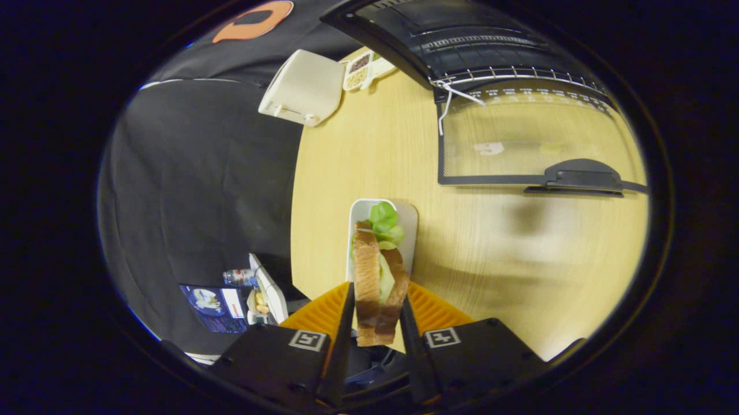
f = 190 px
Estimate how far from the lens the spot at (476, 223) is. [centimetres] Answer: 16.5 centimetres.
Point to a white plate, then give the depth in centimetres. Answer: (407, 222), 19.2 centimetres
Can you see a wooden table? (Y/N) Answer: Y.
